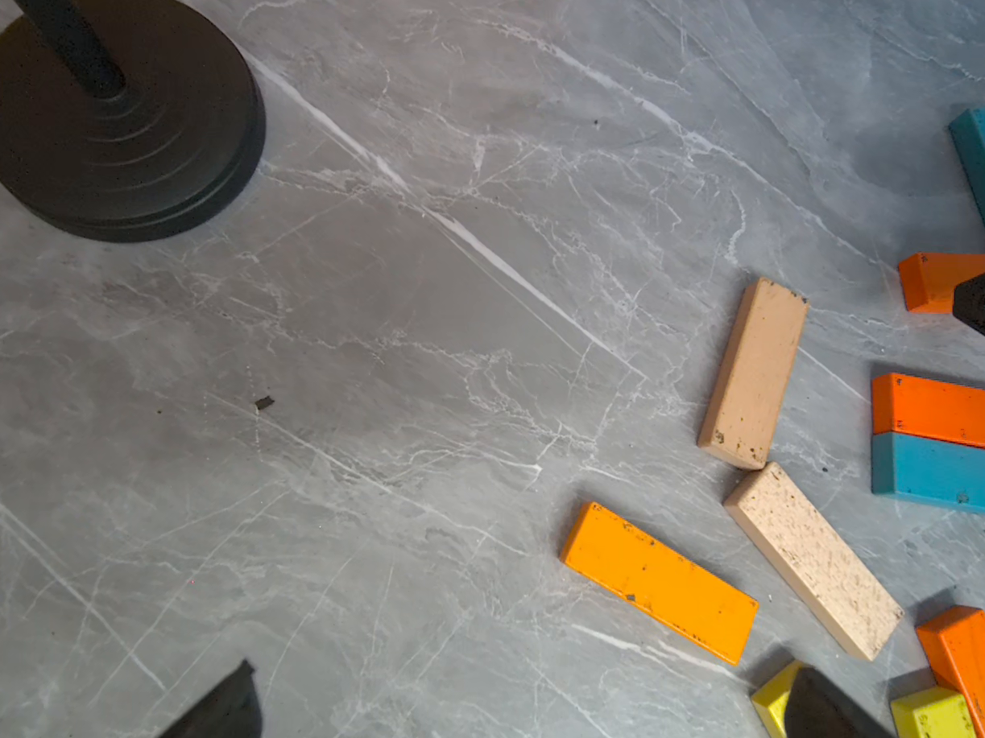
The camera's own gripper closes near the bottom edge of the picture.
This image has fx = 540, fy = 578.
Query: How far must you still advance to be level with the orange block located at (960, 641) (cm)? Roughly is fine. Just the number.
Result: 11
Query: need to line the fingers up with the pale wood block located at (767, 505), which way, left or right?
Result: right
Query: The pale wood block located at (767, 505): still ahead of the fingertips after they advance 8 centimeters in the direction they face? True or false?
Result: true
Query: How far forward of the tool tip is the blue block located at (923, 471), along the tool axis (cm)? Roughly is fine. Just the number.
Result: 16
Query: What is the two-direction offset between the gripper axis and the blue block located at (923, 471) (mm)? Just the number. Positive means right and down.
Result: (+194, +63)
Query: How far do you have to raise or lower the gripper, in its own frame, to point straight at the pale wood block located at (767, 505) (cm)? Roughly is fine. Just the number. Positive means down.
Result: +7
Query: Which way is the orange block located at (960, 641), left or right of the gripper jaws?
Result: right
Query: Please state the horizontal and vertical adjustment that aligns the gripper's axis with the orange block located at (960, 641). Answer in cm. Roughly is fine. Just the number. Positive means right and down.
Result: (+20, +12)
